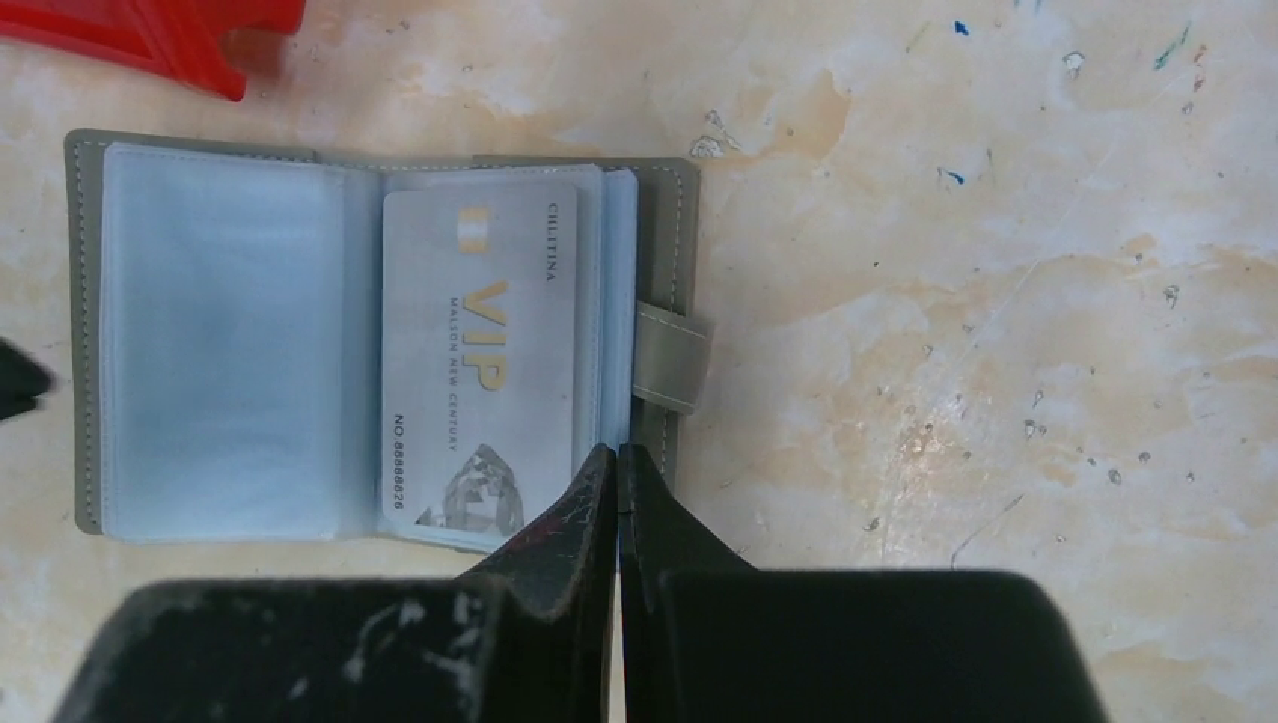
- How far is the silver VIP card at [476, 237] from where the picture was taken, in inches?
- It's roughly 6.2 inches from the lens.
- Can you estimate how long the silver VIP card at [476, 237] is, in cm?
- About 8.6 centimeters.
